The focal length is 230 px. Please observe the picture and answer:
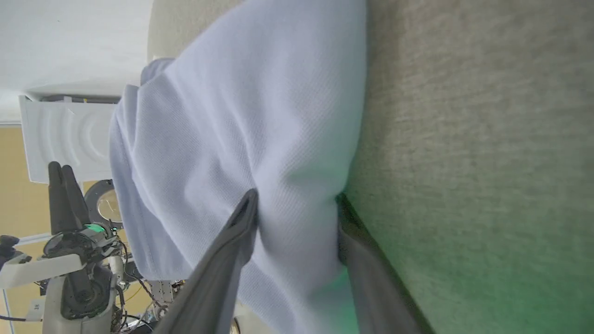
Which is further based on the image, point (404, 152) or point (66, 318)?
point (66, 318)

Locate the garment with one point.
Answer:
(222, 116)

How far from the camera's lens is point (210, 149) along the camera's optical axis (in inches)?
5.58

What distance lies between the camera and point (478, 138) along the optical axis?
5.7 centimetres

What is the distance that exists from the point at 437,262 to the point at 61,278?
378mm

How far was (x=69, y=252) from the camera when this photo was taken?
10.01 inches

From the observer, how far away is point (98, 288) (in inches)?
10.85

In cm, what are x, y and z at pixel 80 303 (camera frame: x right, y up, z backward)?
(-26.0, -14.5, -26.0)

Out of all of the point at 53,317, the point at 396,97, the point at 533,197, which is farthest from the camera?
the point at 53,317

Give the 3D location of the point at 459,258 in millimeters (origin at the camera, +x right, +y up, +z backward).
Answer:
(48, -23, -67)

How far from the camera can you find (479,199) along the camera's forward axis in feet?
0.20

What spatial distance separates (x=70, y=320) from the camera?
0.825 ft

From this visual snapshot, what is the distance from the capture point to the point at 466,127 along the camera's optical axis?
59 mm

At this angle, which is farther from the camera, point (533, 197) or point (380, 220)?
point (380, 220)

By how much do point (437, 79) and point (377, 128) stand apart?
0.02m

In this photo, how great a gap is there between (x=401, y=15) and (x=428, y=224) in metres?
0.06

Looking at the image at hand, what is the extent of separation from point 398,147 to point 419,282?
48 mm

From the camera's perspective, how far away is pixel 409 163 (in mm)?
72
